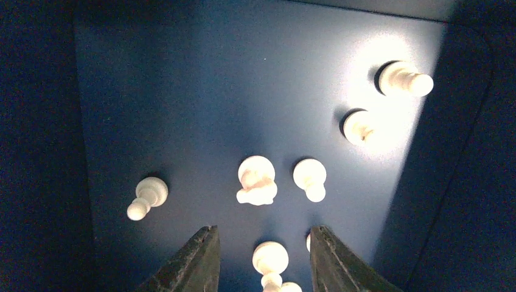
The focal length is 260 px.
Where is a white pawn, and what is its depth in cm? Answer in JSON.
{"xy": [151, 188], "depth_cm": 13.0}
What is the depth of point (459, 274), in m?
0.12
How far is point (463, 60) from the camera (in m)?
0.11
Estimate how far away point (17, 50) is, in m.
0.09
